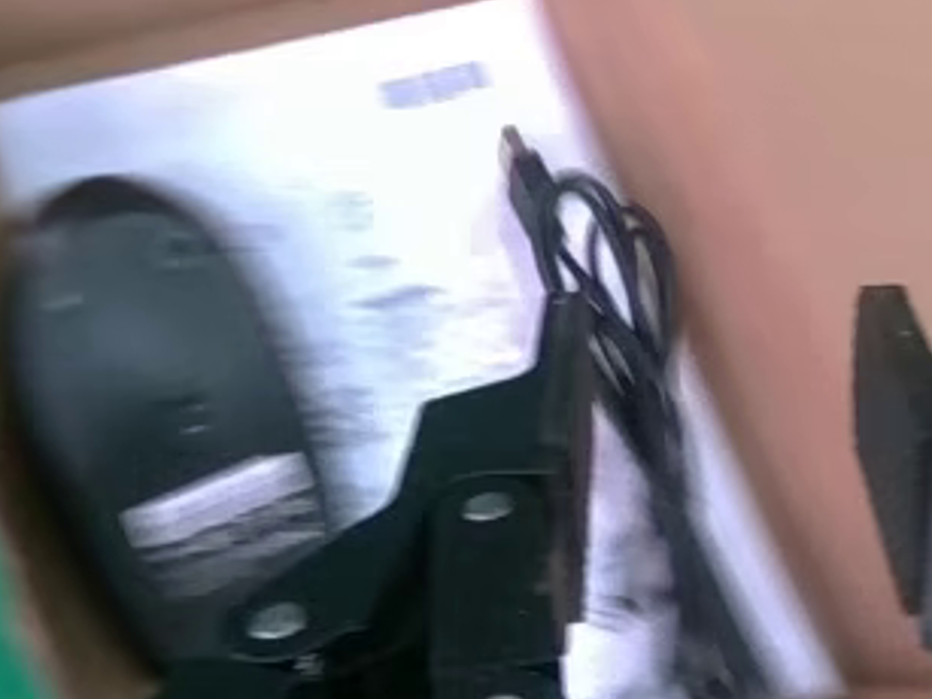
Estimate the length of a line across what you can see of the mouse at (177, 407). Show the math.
True span ≈ 5.5 cm
Edges: (38, 459), (288, 367)
Span in pixels = √((288 - 38)² + (459 - 367)²) = 266 px
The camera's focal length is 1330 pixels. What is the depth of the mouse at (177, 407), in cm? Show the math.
Depth = focal length × true span / span in pixels = 1330 × 5.5 / 266 = 27.5 cm
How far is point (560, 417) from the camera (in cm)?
13.0
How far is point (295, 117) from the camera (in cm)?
33.4
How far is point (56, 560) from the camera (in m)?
0.28
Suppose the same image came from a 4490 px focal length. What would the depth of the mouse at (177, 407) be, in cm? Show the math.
Depth = focal length × true span / span in pixels = 4490 × 5.5 / 266 = 92.8 cm
